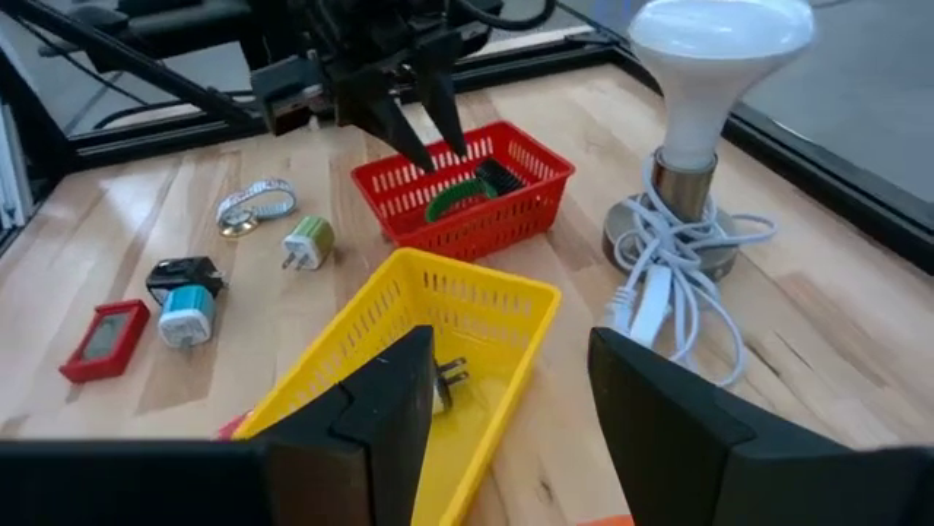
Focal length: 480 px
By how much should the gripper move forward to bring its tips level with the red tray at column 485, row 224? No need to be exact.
~251 mm
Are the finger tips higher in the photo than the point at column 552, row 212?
no
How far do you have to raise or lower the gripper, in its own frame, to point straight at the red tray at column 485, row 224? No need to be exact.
down: 41 mm
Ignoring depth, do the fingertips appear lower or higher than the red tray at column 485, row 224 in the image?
lower
